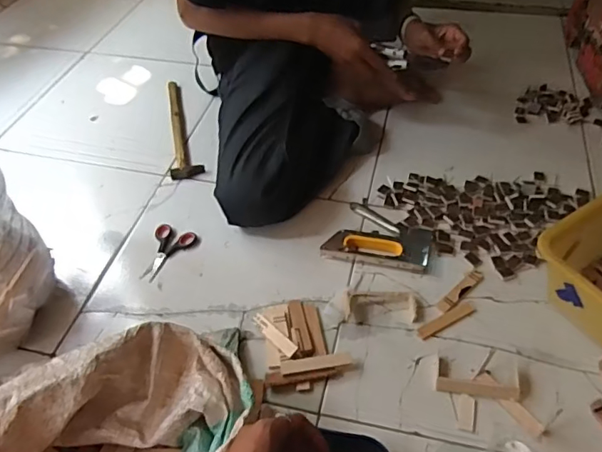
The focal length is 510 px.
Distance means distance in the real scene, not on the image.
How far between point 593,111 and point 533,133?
0.155m

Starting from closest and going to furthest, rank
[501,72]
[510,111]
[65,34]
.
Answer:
[510,111] → [501,72] → [65,34]

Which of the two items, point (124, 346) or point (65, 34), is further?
point (65, 34)

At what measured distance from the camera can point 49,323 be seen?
0.795m

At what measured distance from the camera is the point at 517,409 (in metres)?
0.656

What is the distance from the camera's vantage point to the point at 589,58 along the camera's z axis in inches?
43.34

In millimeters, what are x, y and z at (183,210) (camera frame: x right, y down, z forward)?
(-213, -28, 937)

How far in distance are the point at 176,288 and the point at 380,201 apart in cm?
38.5

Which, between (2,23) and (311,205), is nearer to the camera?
(311,205)

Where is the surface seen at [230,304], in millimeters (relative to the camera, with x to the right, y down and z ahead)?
(-109, 122, 803)

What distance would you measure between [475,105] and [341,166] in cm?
35.9

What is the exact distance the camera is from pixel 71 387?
1.758 feet

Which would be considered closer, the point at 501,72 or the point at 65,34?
the point at 501,72

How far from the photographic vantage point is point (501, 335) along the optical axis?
74.4 centimetres

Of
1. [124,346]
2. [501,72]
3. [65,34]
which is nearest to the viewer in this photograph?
[124,346]

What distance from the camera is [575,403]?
664 millimetres

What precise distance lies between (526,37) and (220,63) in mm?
753

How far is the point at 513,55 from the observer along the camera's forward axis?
1221mm

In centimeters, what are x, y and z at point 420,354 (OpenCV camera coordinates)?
(16.9, 18.2, 72.6)

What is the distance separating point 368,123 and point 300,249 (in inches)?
13.80

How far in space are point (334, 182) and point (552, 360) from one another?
467mm

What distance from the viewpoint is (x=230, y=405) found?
1.883 ft

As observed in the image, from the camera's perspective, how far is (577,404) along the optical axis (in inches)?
26.00
